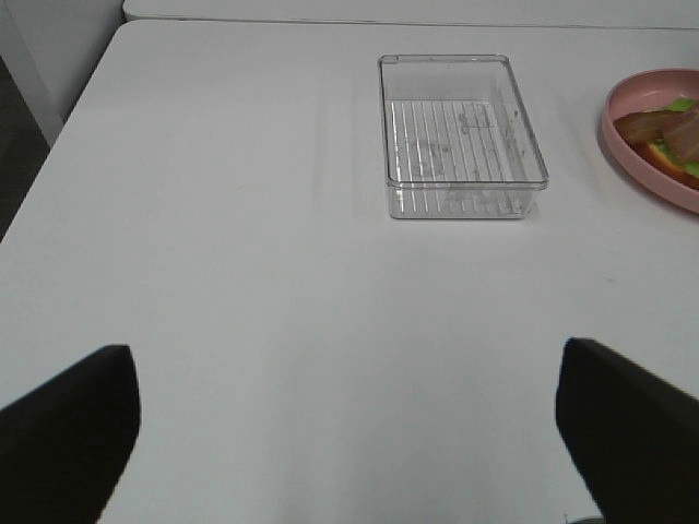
Pixel (613, 306) — depth? Answer: approximately 42.1 cm
Give me the range from the camera to pixel (471, 193). Answer: approximately 45.6 cm
How far back is pixel (167, 35) relative to pixel (591, 122), as seen by the camera? Answer: approximately 9.9 cm
Tell me the distance between the camera and pixel (395, 346). Answer: approximately 39.4 cm
Compute the norm of the vector from pixel (591, 122) to pixel (613, 306). Answer: approximately 23.5 cm
